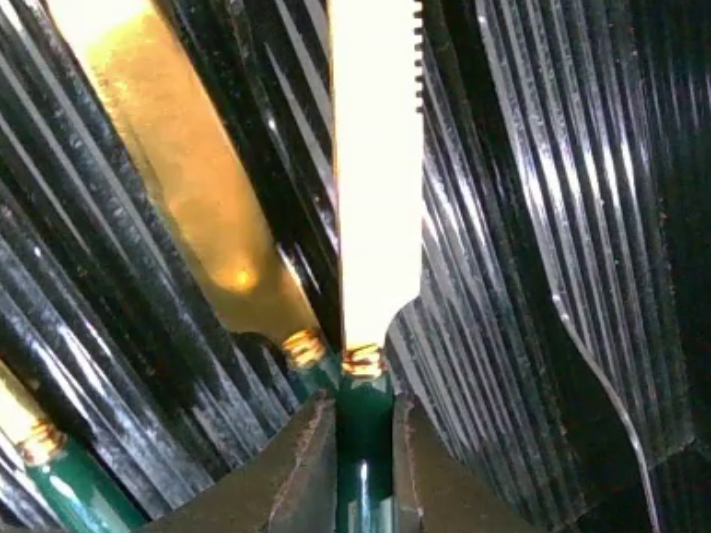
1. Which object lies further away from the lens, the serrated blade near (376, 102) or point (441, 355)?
It would be point (441, 355).
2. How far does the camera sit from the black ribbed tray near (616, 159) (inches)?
Roughly 6.6 inches from the viewpoint.
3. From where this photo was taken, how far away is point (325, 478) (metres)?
0.114 metres or so.
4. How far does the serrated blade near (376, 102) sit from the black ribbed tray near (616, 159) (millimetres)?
Straight line: 74 millimetres.
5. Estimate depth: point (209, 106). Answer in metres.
It's about 0.128 metres away.
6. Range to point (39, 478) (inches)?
Looks like 5.3 inches.
